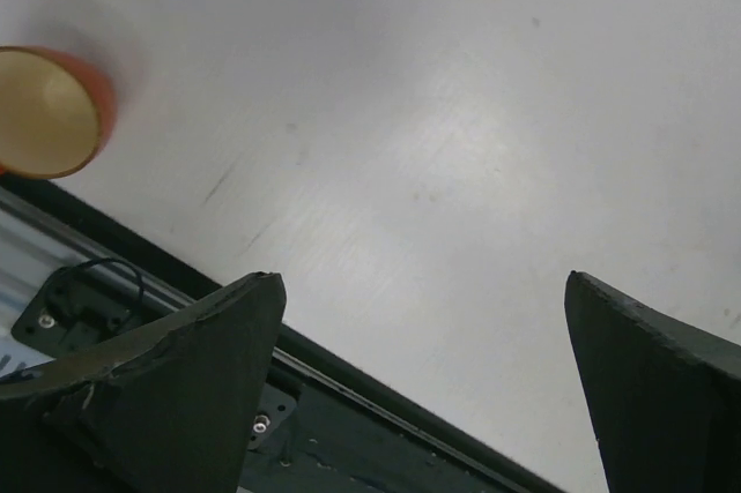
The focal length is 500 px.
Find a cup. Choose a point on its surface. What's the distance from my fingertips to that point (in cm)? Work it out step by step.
Where the fingertips would meet: pixel (419, 283), depth ≈ 14.9 cm
Cup: pixel (31, 95), depth ≈ 25.0 cm
Forward = object depth - fingertip depth = 25.0 - 14.9 = 10.1 cm
Right of the fingertips ≈ -19.7 cm
Down from the fingertips ≈ -8.2 cm
Total distance = sqrt(forward^2 + right^2 + down^2) = sqrt(10.1^2 + (-19.7)^2 + (-8.2)^2) = 23.6 cm
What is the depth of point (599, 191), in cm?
36.6
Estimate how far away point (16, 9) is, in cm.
27.4
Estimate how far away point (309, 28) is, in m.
0.297
